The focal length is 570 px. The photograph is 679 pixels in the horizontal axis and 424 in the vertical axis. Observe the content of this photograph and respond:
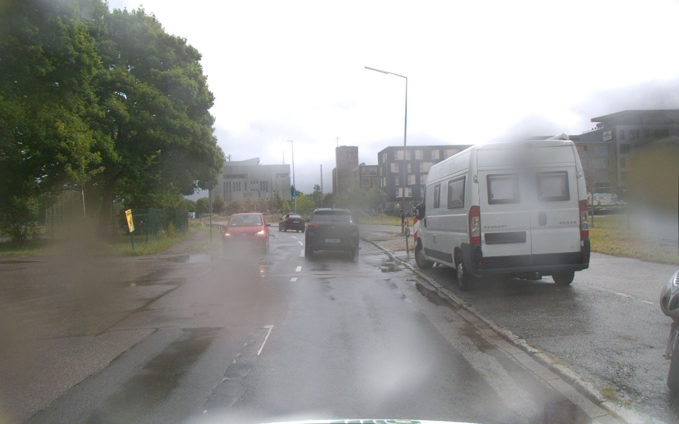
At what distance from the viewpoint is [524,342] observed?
6296 mm

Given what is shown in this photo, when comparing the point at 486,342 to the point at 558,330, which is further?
the point at 486,342

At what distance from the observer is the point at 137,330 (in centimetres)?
744

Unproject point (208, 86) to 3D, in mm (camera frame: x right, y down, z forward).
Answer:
(-10054, -8565, 41905)

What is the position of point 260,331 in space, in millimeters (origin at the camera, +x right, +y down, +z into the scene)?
(-1056, 1455, 7097)

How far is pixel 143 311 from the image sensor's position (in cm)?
894

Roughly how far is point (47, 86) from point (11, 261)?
473 inches

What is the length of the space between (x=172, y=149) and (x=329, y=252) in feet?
58.5

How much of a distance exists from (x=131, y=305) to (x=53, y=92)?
22.9m

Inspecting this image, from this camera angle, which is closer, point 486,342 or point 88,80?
point 486,342

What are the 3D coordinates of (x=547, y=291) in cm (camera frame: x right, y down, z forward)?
(336, 131, 950)

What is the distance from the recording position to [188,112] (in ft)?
131

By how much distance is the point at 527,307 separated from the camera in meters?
8.62

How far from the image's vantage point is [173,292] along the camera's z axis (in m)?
11.1

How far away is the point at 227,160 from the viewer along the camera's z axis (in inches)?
1422

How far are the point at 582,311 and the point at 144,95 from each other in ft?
93.3

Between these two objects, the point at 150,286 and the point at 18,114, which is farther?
the point at 18,114

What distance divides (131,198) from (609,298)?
152 feet

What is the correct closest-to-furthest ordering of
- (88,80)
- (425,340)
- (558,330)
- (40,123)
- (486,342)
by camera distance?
(558,330), (486,342), (425,340), (40,123), (88,80)

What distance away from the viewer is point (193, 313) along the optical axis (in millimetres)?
8592

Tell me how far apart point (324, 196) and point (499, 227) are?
349 inches

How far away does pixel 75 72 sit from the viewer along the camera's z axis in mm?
27839

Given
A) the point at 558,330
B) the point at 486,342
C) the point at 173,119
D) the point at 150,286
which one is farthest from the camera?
the point at 173,119
